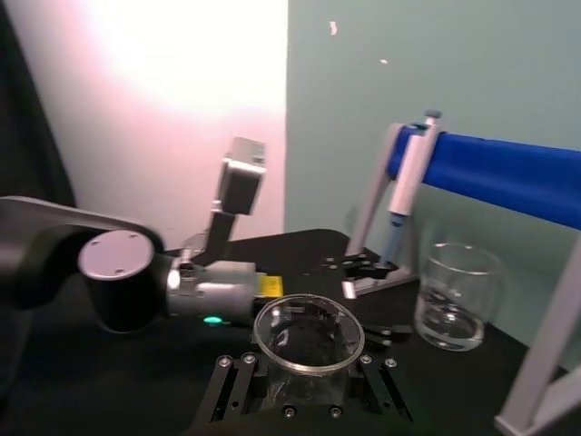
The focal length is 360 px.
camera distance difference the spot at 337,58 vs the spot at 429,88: 214 millimeters.
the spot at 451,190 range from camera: 431 millimeters.
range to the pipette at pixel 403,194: 462 millimeters.
